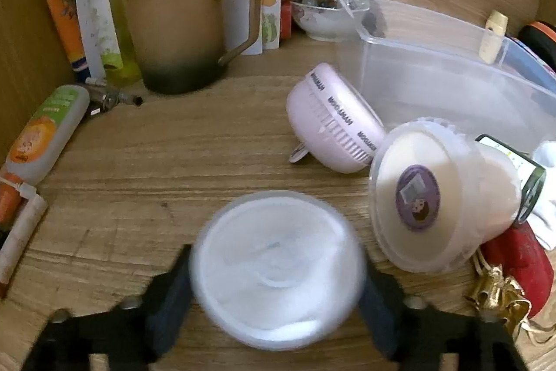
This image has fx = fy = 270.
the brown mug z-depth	17.6 centimeters.
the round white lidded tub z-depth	9.1 centimeters.
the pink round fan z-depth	11.9 centimeters.
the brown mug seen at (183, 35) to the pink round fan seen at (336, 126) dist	14.3 centimeters.
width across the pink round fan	5.3 centimeters.
